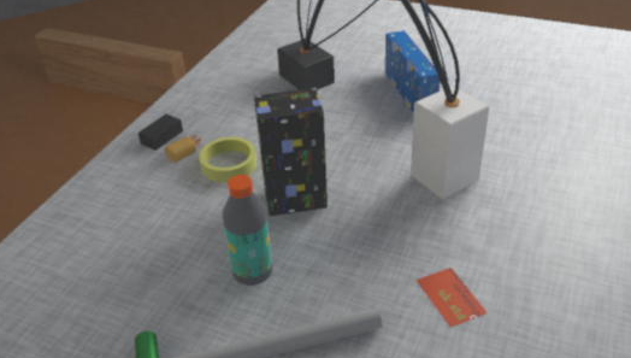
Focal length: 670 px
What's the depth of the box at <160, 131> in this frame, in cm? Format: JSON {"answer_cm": 114.0}
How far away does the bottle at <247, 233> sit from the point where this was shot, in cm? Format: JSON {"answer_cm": 83.6}
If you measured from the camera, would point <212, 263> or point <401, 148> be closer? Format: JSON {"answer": "point <212, 263>"}
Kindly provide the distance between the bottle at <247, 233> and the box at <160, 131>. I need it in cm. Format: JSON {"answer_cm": 38.3}
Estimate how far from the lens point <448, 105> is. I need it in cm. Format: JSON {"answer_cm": 95.8}
